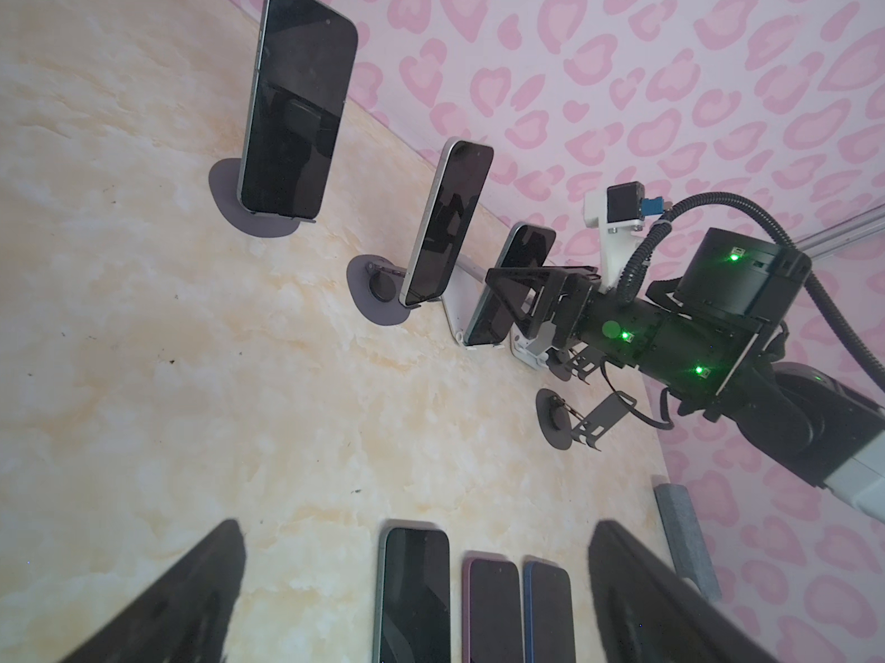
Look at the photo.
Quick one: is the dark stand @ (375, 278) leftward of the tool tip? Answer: yes
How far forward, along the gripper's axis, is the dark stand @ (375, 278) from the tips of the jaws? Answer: 0.334 m
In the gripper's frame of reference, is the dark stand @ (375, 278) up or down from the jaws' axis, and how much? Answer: down: 0.055 m
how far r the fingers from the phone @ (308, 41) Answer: 0.306 m
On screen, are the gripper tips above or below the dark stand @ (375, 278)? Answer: below
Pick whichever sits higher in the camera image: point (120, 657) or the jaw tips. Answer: the jaw tips
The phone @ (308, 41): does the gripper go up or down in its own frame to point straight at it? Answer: up
